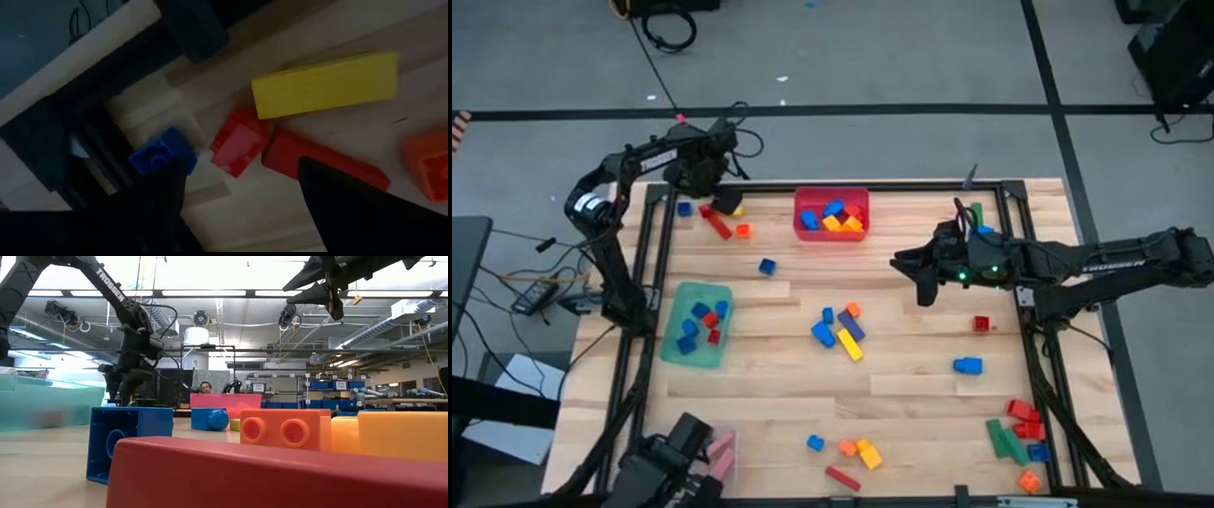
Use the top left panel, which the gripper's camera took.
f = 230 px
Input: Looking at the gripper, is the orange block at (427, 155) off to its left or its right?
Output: Easy: right.
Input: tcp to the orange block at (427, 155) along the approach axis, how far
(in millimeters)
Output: Approximately 9 mm.
